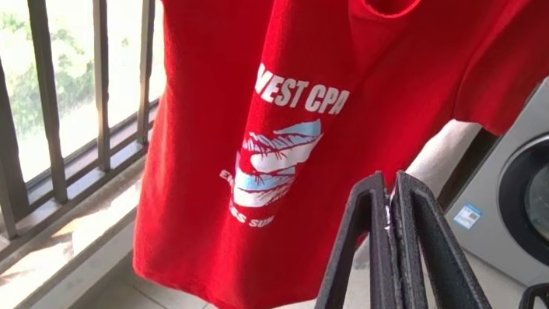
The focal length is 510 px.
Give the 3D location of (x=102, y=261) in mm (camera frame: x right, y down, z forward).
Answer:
(-404, 255, 1237)

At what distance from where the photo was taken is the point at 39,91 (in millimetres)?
994

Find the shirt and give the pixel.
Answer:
(313,17)

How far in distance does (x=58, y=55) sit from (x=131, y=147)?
1.026 feet

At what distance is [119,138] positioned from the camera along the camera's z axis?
1.29 m

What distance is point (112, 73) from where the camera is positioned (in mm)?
1160

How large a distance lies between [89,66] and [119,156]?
238mm

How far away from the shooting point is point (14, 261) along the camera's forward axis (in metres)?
1.07

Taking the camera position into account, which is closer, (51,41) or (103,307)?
(51,41)

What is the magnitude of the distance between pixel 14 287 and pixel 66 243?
0.13 metres

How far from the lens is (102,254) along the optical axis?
121.8 cm

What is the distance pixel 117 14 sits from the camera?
1.08 m

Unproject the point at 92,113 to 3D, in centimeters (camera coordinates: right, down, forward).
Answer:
(-39.6, -8.8, 119.6)

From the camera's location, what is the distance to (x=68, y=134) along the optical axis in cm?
116.4

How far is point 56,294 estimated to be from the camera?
1.14m

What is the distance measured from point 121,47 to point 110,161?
26.6 centimetres
